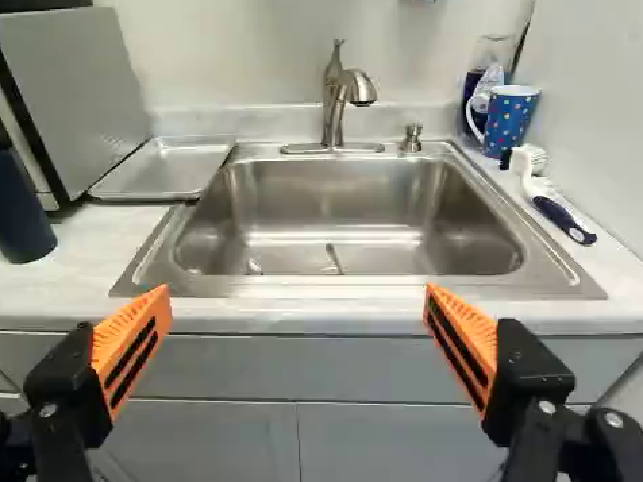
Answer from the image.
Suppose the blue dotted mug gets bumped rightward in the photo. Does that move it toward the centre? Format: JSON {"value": "no"}
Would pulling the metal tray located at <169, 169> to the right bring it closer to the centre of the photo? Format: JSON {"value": "yes"}
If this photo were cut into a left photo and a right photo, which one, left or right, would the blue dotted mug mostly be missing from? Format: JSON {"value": "left"}
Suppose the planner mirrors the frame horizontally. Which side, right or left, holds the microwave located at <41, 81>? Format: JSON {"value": "right"}
